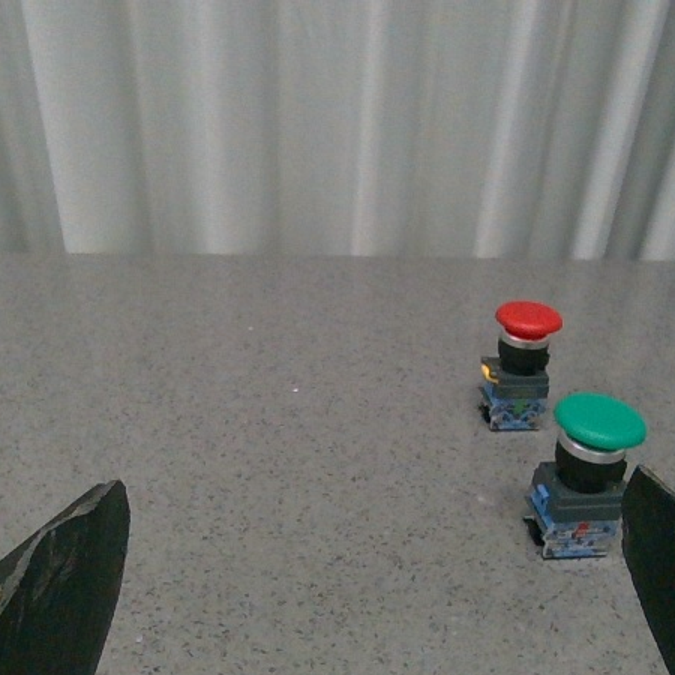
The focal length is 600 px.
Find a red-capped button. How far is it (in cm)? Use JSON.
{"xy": [528, 321], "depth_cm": 35.1}
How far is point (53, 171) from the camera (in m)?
0.632
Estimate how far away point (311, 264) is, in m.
0.663
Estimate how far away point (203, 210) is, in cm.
66.0
